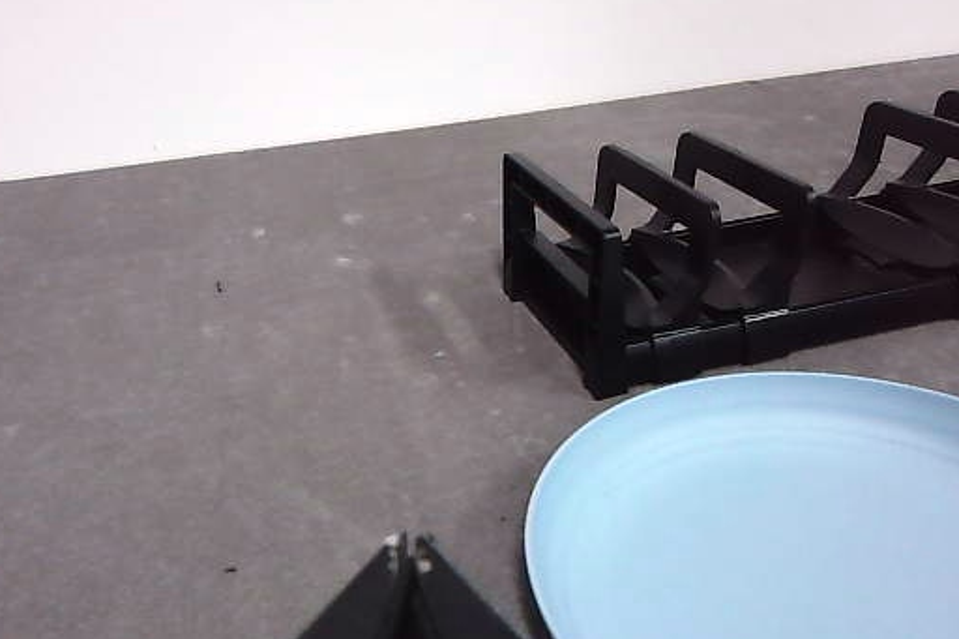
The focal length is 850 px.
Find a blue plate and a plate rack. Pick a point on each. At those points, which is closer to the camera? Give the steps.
Blue plate: at (778, 572), depth ≈ 28.2 cm
Plate rack: at (750, 253), depth ≈ 46.5 cm
Depths: 28.2 < 46.5
Closer: blue plate
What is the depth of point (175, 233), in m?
0.59
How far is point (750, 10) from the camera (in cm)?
77.6
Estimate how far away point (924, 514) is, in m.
0.30
